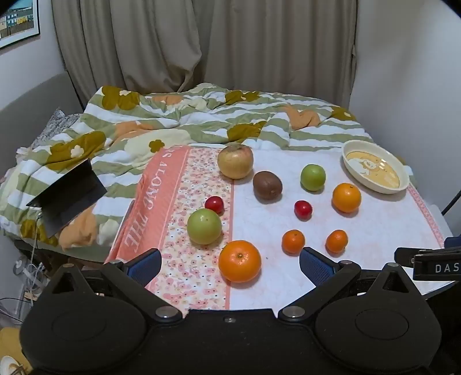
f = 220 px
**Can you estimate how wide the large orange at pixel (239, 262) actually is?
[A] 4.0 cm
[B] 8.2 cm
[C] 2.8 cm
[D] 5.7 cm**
D

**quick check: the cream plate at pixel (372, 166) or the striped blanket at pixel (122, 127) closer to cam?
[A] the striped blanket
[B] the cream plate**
B

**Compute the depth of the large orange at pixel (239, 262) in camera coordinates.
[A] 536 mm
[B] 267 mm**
B

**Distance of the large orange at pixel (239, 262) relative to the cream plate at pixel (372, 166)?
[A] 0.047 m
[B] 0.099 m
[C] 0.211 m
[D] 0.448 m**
D

